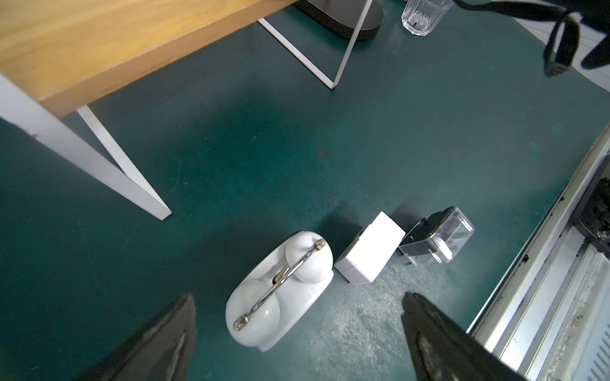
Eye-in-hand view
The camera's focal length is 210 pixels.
* **the white square clock @ (370, 253) approach-axis distance ahead of gripper:** 85 mm
* **remaining fingertip advance to the white twin-bell clock @ (280, 290):** 37 mm
* **left or right from the fingertips to the white twin-bell clock @ (280, 290):** left
* **L/R of the white square clock @ (370, 253) w.r.t. gripper:** right
